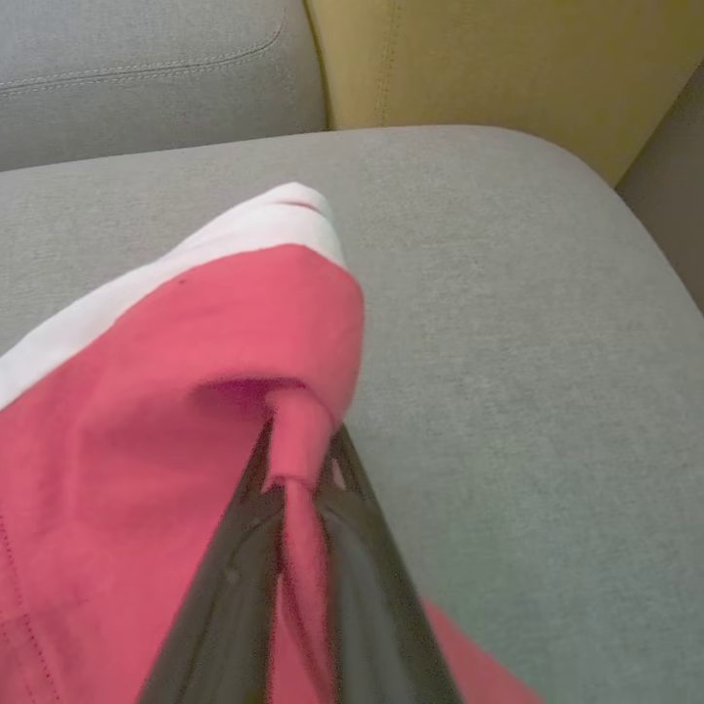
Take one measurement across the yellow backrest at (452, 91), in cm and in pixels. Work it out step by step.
Real size ~ 30.0 cm
Endpoints: (328, 91), (679, 91)
Size in pixels = 679 - 328 = 351 px
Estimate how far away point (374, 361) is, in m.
0.223
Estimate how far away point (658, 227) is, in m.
0.494
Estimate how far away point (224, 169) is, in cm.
30.0
